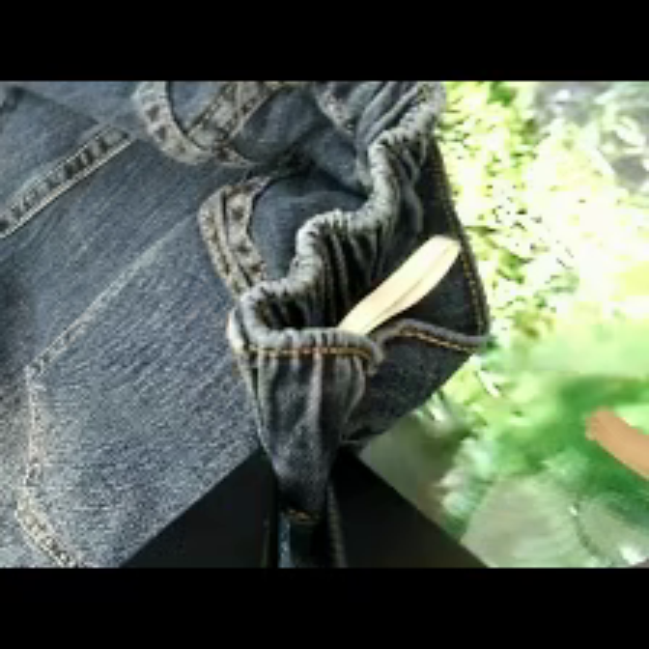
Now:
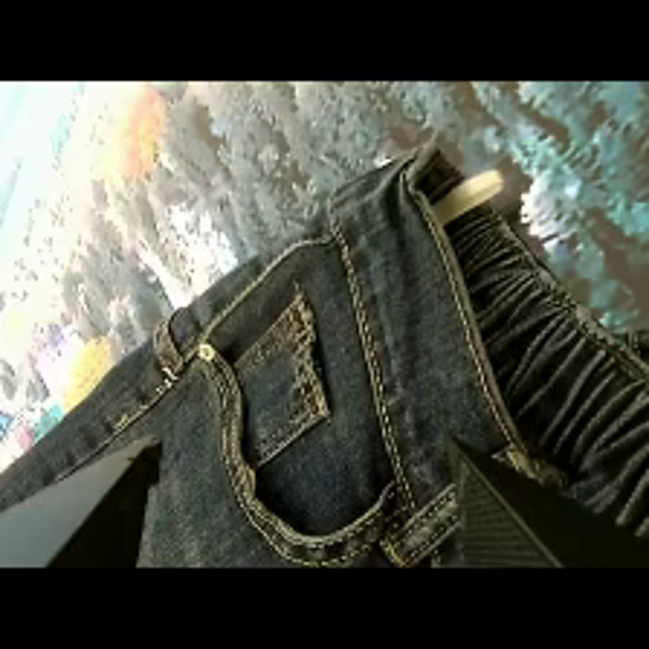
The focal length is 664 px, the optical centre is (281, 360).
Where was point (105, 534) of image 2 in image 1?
on the gripper
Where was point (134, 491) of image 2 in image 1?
on the gripper
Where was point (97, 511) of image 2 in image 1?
on the gripper
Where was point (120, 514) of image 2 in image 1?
on the gripper
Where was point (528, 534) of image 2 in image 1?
on the gripper
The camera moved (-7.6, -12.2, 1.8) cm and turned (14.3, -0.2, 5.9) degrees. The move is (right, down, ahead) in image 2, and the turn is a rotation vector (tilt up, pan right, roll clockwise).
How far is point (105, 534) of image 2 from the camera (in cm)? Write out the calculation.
Same point in image 1: it moves with the camera, so can't triangulate
Depth ≈ 13.4 cm
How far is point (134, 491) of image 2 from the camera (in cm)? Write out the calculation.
Same point in image 1: it moves with the camera, so can't triangulate
Depth ≈ 14.9 cm
